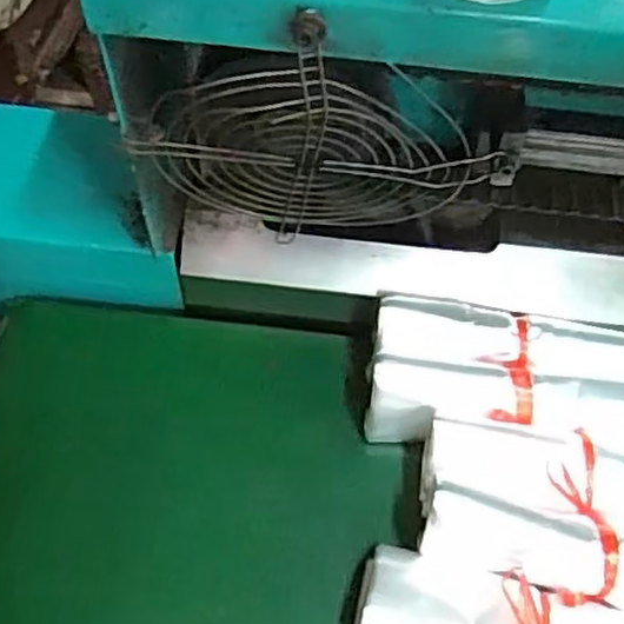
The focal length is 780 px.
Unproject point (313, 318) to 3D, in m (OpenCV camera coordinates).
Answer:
(0.002, 0.003, 0.615)

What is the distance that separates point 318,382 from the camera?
0.596 meters

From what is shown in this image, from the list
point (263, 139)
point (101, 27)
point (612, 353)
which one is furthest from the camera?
point (612, 353)

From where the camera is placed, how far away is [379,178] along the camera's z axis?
449 mm

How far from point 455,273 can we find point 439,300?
0.074ft

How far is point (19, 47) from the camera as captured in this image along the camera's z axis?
38.49 inches

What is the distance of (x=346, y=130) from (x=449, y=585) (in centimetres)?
28.7

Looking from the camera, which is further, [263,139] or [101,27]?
[263,139]

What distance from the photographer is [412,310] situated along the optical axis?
55.2cm

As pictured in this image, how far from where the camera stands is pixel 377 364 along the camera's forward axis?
1.786ft

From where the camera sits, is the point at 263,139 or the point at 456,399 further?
the point at 456,399

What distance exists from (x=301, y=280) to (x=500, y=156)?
18.9cm

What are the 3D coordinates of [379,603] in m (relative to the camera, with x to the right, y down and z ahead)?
(0.041, 0.174, 0.492)

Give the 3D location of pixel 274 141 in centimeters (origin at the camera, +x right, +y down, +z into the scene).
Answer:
(-2.0, -9.3, 42.0)

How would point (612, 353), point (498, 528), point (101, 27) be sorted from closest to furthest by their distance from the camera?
point (101, 27), point (498, 528), point (612, 353)

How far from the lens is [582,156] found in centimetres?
43.9

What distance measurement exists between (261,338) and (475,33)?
0.330 m

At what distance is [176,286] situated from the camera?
58.6cm

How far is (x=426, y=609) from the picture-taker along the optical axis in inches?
19.37

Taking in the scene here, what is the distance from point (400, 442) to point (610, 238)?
0.209 meters

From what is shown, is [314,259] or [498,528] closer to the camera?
[498,528]

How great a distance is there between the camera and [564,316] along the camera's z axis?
562 mm

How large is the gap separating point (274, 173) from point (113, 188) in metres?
0.177
